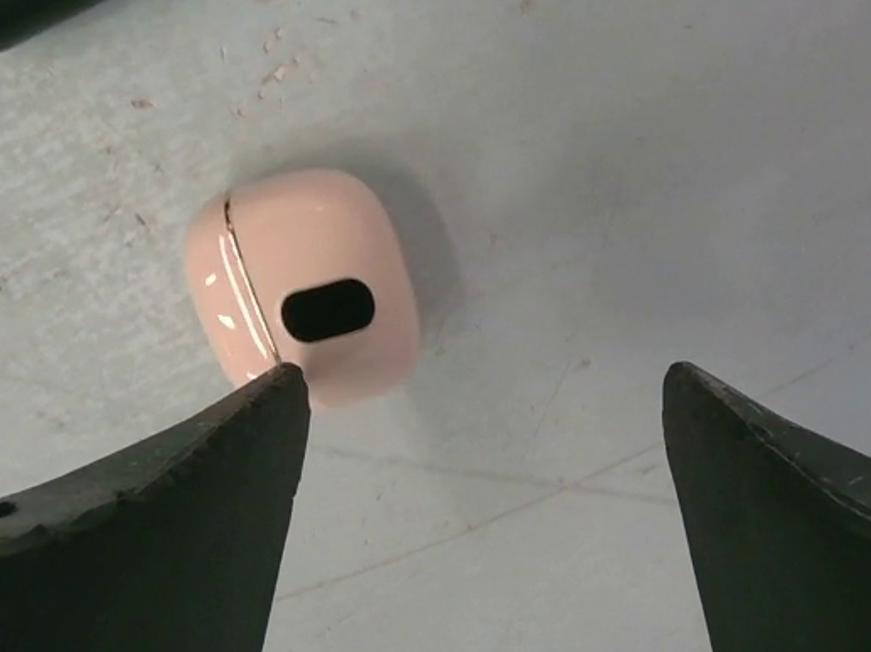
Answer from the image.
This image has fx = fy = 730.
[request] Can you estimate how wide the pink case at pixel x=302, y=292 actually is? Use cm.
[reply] 4 cm
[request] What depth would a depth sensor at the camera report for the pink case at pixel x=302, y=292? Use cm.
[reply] 15 cm
